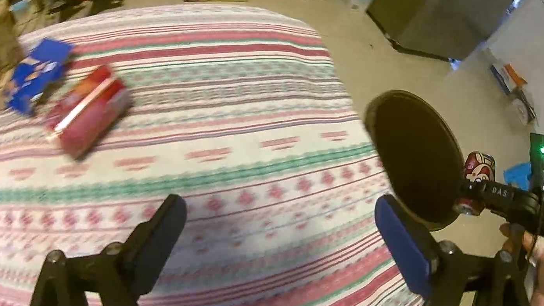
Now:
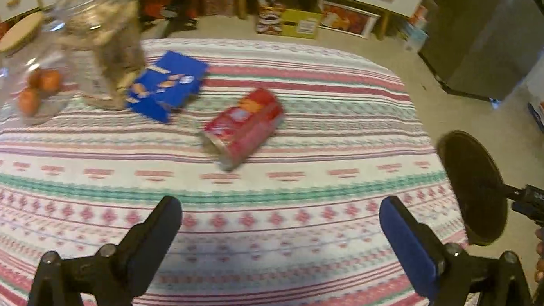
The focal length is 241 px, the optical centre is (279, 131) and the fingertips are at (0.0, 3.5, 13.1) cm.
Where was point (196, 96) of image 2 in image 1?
[62, 82]
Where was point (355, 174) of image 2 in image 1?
[225, 155]
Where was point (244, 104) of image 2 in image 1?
[80, 86]
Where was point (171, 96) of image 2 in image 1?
[35, 87]
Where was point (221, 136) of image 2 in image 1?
[54, 126]
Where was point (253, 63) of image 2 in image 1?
[123, 35]
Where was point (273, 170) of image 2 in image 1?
[123, 157]
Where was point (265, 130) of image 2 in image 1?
[101, 112]
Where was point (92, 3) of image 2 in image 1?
out of view
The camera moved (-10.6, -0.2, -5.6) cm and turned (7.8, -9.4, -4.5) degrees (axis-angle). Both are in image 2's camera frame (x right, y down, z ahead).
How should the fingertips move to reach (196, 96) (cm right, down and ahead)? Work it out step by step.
Match in image 1: (62, 82)
Lens distortion: too large to triangulate
Depth by eye ≈ 28.7 cm
Right of the camera ≈ -10.3 cm
Down from the camera ≈ -4.4 cm
Offset = (right, down, depth) − fingertips = (-10.3, -4.4, 28.7) − (0.0, 3.5, 13.1) = (-10.3, -7.9, 15.6) cm
Between the fingers? no
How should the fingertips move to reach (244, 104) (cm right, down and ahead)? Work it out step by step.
Match in image 1: (80, 86)
Lens distortion: too large to triangulate
Depth by eye ≈ 23.5 cm
Right of the camera = (x − centre x) × depth ÷ focal length = (244 − 279) × 23.5 ÷ 241 = -3.4 cm
Down from the camera = (y − centre y) × depth ÷ focal length = (104 − 131) × 23.5 ÷ 241 = -2.6 cm
Offset = (right, down, depth) − fingertips = (-3.4, -2.6, 23.5) − (0.0, 3.5, 13.1) = (-3.4, -6.1, 10.4) cm
Between the fingers? no
